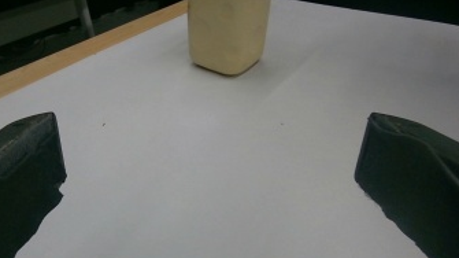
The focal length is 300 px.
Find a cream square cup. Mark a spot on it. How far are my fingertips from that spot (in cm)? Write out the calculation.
Where the fingertips would meet: at (202, 121), depth ≈ 10.8 cm
Cream square cup: at (228, 14), depth ≈ 32.7 cm
Forward = object depth − fingertip depth = 32.7 − 10.8 = 21.9 cm
Right of the fingertips ≈ 3.8 cm
Down from the fingertips ≈ -12.8 cm
Distance = √(forward² + right² + down²) = √(21.9² + 3.8² + (-12.8)²) = 25.6 cm
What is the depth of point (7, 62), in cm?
183.1
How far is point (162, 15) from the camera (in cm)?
61.1
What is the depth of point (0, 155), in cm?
6.1
